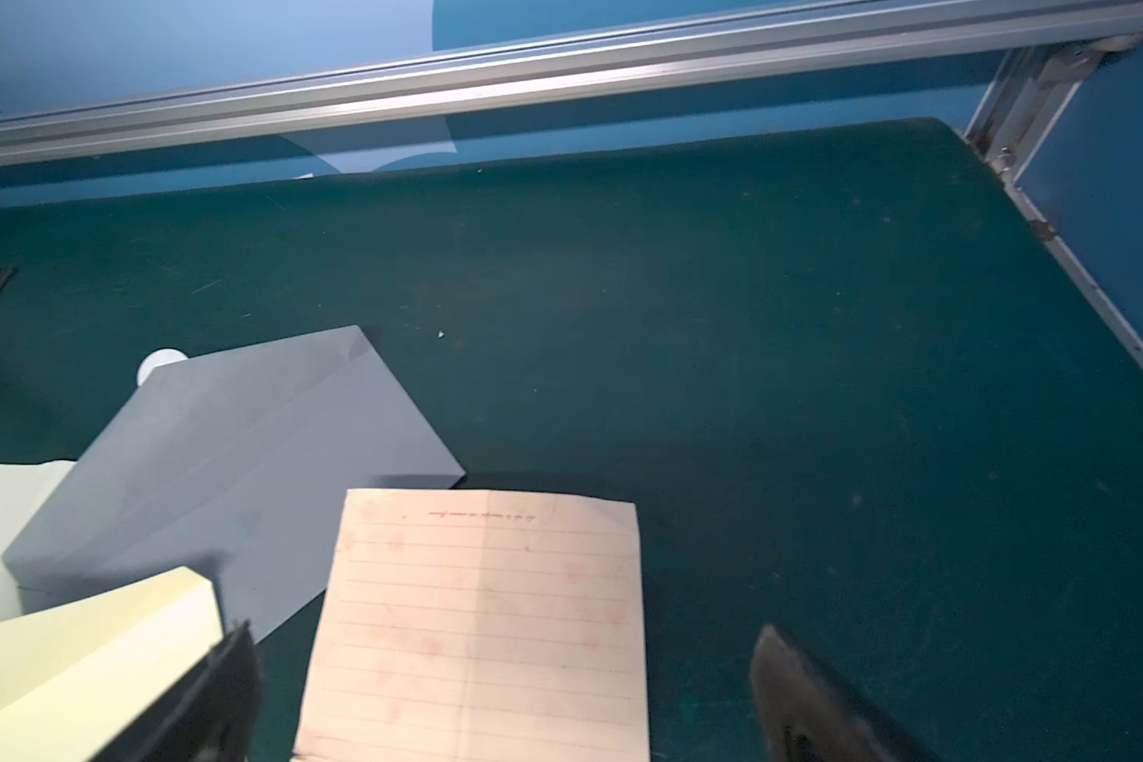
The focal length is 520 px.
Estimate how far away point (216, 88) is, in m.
0.41
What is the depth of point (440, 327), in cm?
34.8
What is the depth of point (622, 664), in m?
0.21
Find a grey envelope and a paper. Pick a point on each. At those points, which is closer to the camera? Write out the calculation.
Grey envelope: at (225, 462), depth ≈ 30.9 cm
Paper: at (472, 744), depth ≈ 20.8 cm
Comparison: 20.8 < 30.9
Closer to the camera: paper
